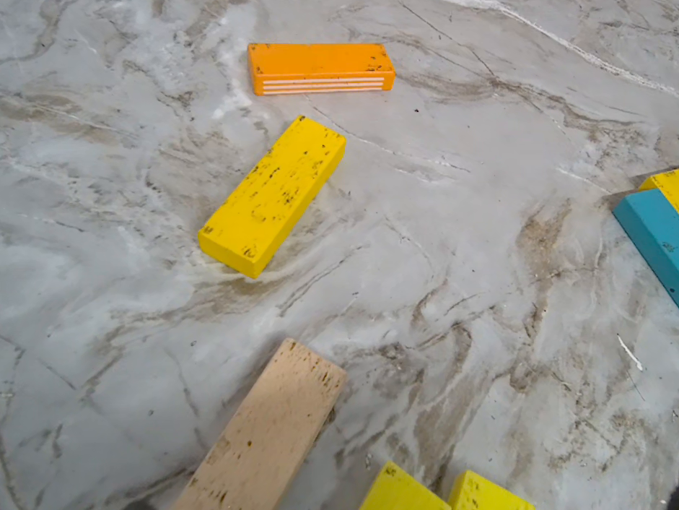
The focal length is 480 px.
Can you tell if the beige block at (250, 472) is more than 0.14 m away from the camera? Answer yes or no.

yes

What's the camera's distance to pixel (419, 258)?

~0.25 m

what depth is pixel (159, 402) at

~0.20 m

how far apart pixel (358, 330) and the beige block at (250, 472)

~0.07 m

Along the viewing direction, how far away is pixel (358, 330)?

~0.22 m

